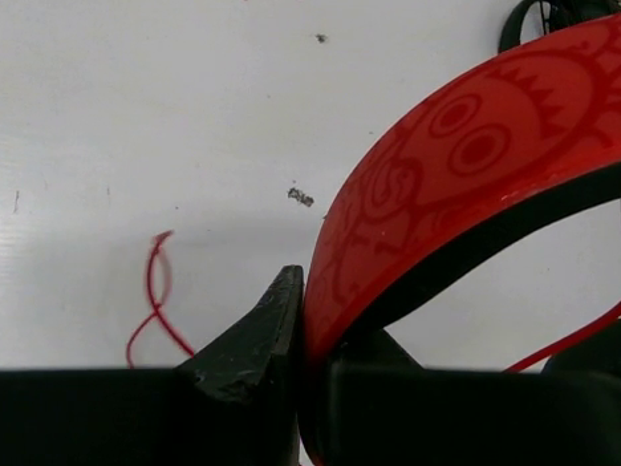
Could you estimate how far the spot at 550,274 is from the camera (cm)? Approximately 68.6 cm
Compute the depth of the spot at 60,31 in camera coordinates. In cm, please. Approximately 42.0 cm
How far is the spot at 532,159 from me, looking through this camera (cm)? Approximately 6.8 cm
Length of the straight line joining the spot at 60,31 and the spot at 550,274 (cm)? Approximately 62.4 cm
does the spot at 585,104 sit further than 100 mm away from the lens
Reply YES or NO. NO
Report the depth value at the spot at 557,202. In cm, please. Approximately 7.0 cm
